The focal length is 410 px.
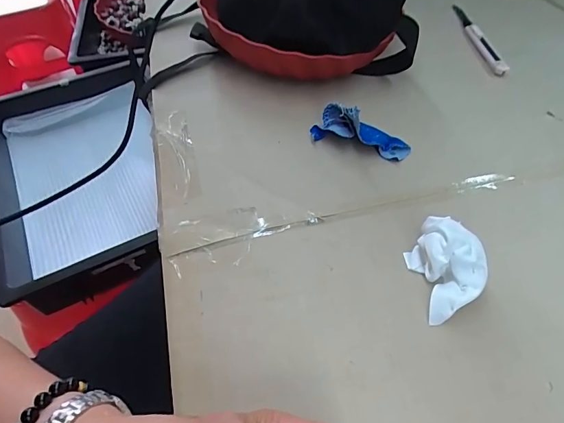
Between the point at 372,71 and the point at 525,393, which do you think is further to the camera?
the point at 372,71

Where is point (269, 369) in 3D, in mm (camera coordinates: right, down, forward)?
(-8, 102, 265)

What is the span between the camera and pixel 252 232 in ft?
1.085

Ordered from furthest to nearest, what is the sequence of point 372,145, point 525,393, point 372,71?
point 372,71
point 372,145
point 525,393

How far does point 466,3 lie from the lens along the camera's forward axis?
1.946 feet

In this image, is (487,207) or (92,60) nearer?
(487,207)

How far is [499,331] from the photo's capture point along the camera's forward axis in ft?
0.909

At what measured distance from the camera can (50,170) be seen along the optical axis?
2.446 feet

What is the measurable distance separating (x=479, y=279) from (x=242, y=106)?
0.296 m

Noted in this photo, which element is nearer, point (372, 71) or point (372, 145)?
point (372, 145)

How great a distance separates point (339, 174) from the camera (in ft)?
1.198

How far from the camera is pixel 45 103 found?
758 mm

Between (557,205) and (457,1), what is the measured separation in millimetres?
393

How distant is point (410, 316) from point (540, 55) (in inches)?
16.26

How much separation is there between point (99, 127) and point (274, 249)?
1.852 feet

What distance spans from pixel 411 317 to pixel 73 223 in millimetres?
558

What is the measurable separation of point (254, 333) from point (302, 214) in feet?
0.341

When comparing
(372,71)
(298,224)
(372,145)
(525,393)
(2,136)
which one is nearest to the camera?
(525,393)

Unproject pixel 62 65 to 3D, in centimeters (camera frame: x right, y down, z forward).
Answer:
(-80.9, -53.9, 149.5)

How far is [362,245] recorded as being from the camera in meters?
0.322

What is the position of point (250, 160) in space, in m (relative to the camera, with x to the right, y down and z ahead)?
(-0.030, -0.049, 0.385)

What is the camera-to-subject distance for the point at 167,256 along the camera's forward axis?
32.7 cm

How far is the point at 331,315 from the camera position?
0.937 feet
